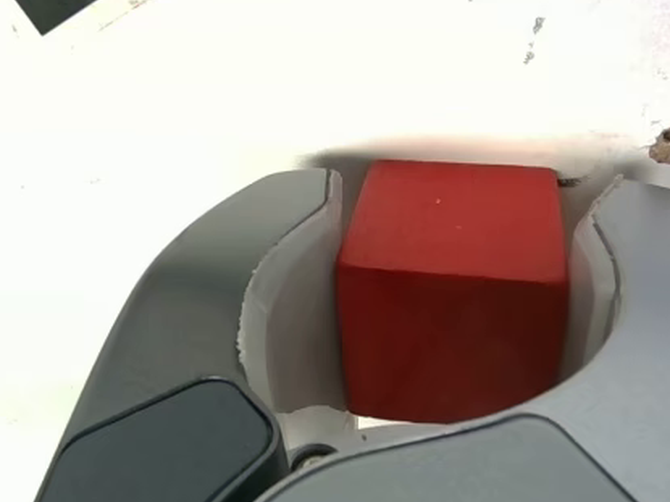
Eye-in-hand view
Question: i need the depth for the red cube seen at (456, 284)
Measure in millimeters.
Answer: 108 millimeters

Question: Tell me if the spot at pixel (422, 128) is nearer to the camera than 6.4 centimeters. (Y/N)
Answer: N

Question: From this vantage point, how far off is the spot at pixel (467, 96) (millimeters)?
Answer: 128 millimeters

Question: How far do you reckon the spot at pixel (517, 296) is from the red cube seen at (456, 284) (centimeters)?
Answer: 1.0 centimeters

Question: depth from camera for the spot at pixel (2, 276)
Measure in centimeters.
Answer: 19.3 centimeters

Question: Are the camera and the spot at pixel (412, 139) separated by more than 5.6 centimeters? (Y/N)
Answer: Y

